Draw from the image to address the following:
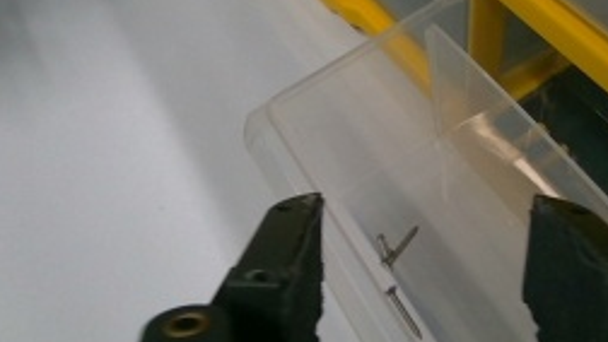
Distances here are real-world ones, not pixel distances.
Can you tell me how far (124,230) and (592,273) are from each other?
0.882 ft

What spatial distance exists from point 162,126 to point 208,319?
0.897ft

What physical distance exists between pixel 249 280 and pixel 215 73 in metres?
0.28

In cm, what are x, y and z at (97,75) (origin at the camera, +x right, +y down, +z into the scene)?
(-13.4, -6.2, 36.9)

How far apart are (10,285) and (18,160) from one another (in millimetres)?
85

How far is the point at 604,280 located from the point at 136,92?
0.33 metres

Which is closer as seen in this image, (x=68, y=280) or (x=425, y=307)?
(x=425, y=307)

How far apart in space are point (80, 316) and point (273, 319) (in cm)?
24.1

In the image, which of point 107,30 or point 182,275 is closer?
point 182,275

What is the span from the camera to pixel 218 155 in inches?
12.15

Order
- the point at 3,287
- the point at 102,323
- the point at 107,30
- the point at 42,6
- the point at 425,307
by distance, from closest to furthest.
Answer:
the point at 425,307
the point at 102,323
the point at 3,287
the point at 107,30
the point at 42,6

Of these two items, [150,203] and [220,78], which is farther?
[220,78]

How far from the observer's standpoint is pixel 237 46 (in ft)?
1.14

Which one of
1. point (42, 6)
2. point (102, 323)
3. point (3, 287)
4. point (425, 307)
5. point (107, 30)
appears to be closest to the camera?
point (425, 307)

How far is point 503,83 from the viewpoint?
0.24 m

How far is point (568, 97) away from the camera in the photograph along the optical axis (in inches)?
9.82

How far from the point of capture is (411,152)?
0.28 metres

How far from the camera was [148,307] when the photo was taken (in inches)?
10.72

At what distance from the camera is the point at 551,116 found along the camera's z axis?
0.25 m

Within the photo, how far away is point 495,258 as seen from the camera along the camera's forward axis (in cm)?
23.5

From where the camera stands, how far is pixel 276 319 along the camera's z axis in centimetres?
7.3

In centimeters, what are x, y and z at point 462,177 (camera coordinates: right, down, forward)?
(8.1, 0.3, 26.0)

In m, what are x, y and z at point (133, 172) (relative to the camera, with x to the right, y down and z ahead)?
(-0.097, 0.001, 0.319)
